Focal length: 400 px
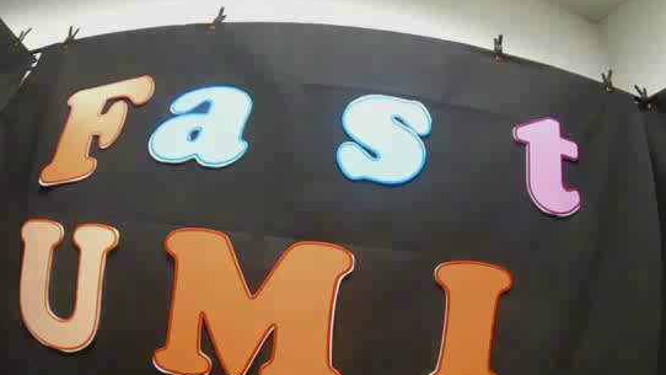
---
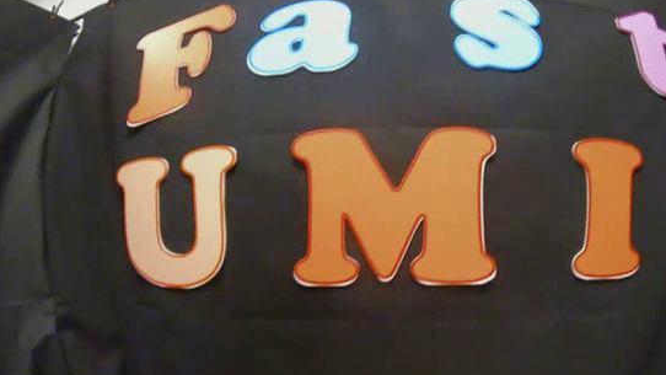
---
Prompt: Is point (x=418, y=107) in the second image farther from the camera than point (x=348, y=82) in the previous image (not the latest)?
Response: No

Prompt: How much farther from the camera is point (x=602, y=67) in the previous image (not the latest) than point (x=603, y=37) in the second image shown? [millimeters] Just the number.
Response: 800

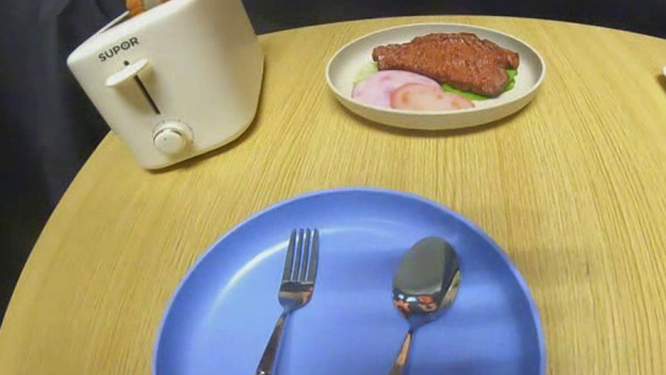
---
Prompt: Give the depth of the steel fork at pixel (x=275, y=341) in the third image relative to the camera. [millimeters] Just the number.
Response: 195

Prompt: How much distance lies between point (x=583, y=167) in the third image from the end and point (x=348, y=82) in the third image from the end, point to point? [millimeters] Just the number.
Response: 590

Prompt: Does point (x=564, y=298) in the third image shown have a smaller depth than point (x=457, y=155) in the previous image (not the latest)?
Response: Yes

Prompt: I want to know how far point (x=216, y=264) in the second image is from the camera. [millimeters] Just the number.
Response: 760

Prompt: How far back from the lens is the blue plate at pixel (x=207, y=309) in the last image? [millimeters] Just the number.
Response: 232

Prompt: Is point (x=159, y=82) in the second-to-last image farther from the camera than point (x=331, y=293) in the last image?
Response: Yes

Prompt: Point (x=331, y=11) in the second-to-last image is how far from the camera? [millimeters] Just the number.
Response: 776

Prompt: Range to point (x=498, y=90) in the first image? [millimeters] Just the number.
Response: 902

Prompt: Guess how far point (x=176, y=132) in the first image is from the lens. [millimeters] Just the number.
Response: 823

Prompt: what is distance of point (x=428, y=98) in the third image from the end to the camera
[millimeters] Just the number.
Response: 873

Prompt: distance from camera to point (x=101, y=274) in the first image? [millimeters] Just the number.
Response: 709

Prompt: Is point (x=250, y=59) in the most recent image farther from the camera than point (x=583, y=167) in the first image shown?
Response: No

